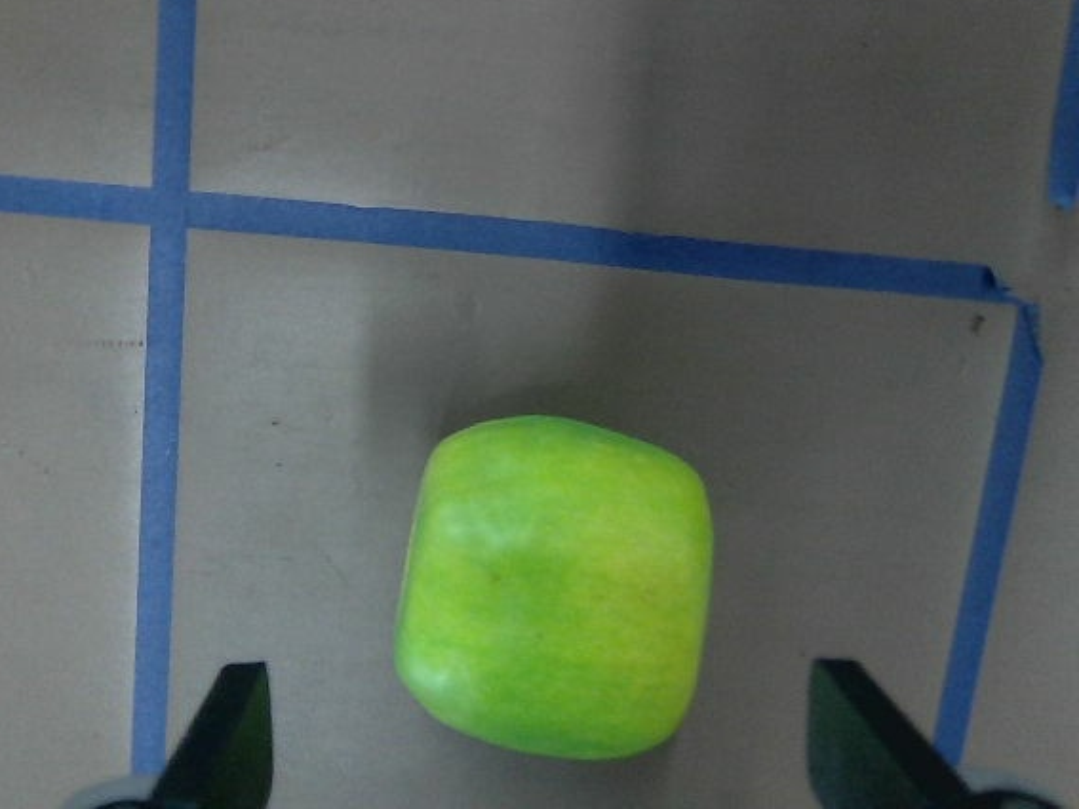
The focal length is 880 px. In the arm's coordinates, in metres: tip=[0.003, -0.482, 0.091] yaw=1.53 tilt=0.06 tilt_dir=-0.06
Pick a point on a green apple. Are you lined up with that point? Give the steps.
Green apple: at (552, 604)
Going straight down, the gripper lands at: (534, 608)
Error right in the image ≈ 0.004 m
Error up in the image ≈ 0.000 m
Image right, in the arm's axes = (cos(yaw), sin(yaw)) = (cos(1.53), sin(1.53)) = (0.041, 0.999)
Image up, in the arm's axes = (-sin(yaw), cos(yaw)) = (-0.999, 0.041)
Move = error right × image right + error up × image up = 0.004 × (0.041, 0.999) + 0.000 × (-0.999, 0.041) = (0.000, 0.004) m
New position = tip + move = (0.003, -0.482) + (0.000, 0.004) = (0.003, -0.478) m
Distance to move = √(0.000² + 0.004²) = 0.004 m
Lined up (within 0.02 m)? 0.004 < 0.02, so yes
